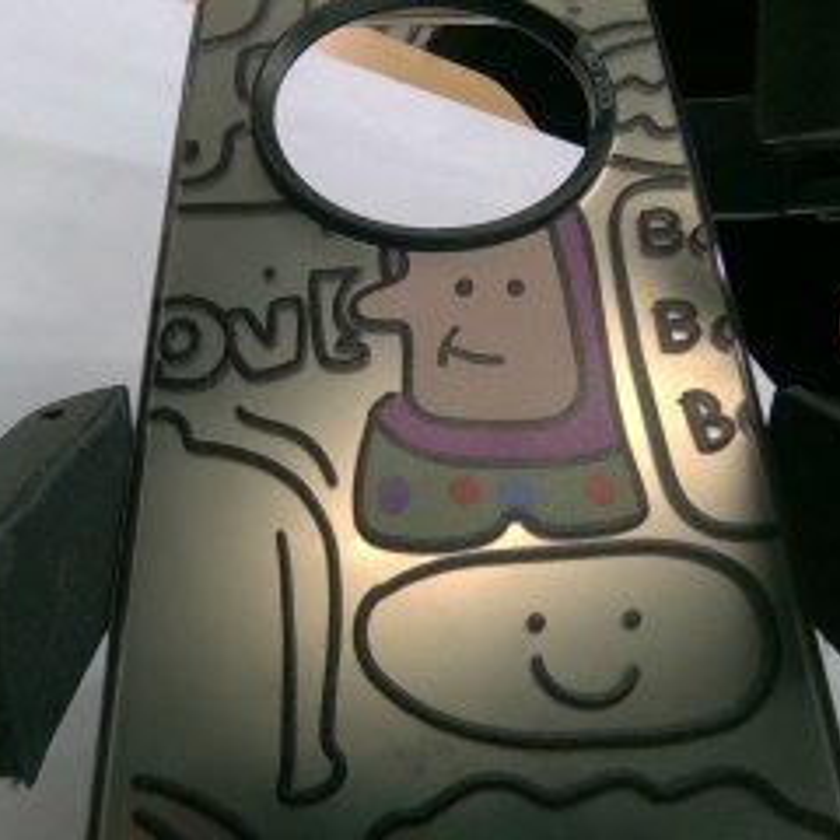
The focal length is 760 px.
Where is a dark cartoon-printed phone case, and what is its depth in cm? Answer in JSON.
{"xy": [463, 635], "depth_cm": 7.9}
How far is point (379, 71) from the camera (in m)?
0.47
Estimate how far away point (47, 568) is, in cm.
7.3
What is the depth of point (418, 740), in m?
0.08
